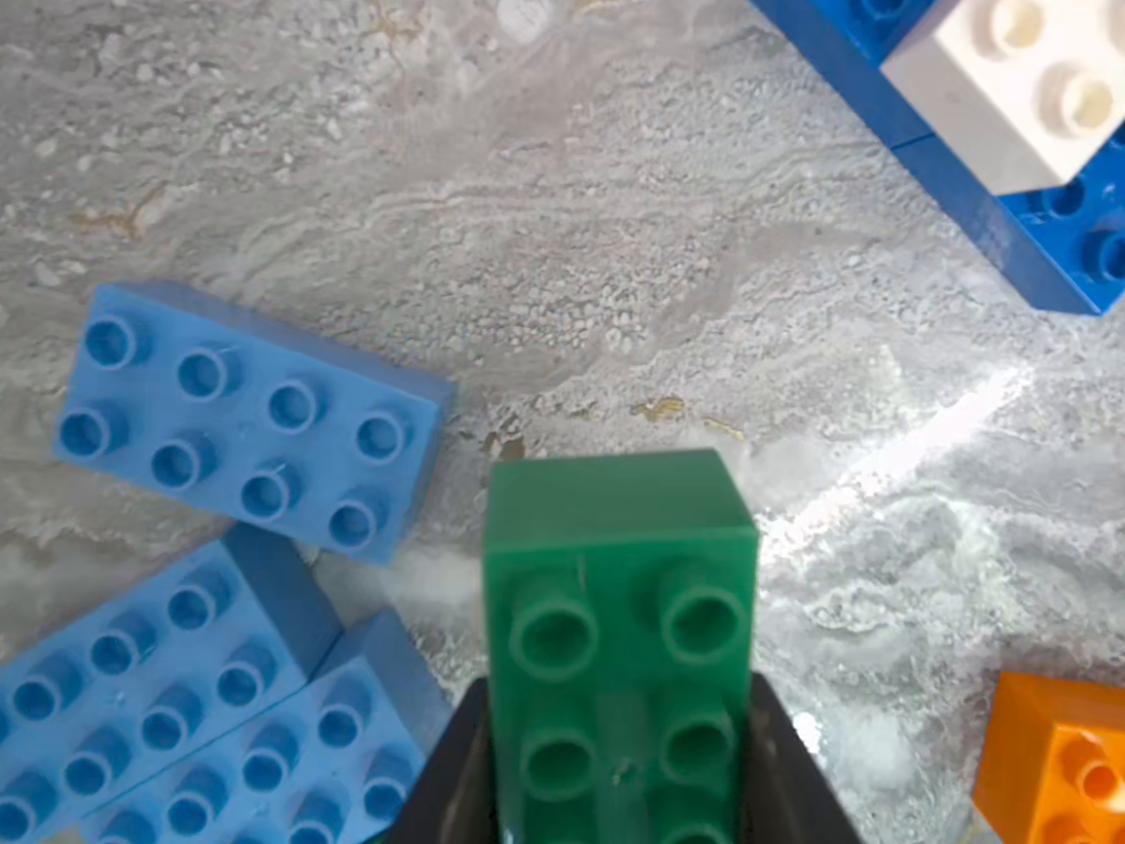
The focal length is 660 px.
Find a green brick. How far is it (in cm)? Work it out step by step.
Location: (618, 540)
Edge pixels: (490, 688), (748, 688)
Apparent size = 748 - 490 = 258 px
Real size: about 2.9 cm
Distance from the camera = focal length * real size / apparent size = 660 * 2.9 / 258 = 7.4 cm
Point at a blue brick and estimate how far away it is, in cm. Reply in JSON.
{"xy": [222, 406], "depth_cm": 11.9}
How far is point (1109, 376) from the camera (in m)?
0.149
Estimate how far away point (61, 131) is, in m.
0.131
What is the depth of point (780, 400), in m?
0.145
